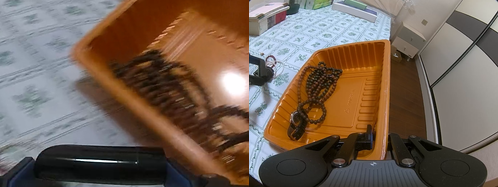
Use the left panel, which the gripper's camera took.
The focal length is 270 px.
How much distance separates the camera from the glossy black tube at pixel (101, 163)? 13.8 centimeters
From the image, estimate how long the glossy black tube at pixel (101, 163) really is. 7.1 centimeters
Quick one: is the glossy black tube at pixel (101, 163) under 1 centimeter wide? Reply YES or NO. NO
